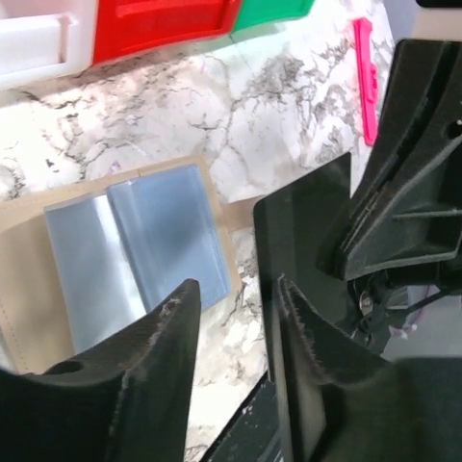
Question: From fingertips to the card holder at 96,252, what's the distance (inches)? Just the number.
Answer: 4.3

